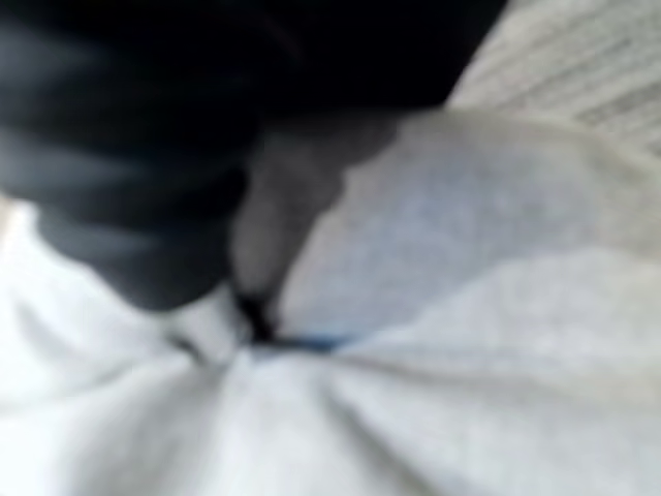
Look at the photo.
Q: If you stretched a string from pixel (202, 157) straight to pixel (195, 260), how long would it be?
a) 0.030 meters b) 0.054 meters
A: a
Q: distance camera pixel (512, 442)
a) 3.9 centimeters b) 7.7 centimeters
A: b
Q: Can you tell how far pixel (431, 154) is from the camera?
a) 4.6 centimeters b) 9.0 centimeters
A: b
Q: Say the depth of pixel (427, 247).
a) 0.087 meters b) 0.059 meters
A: a
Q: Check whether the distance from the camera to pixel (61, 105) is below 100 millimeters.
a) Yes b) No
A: a
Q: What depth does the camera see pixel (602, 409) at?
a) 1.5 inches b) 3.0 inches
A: b
